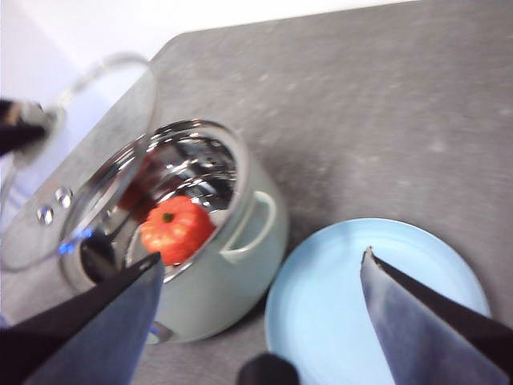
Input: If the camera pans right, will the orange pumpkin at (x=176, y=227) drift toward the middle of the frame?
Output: No
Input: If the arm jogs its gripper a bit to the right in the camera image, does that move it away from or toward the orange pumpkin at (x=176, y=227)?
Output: Away from
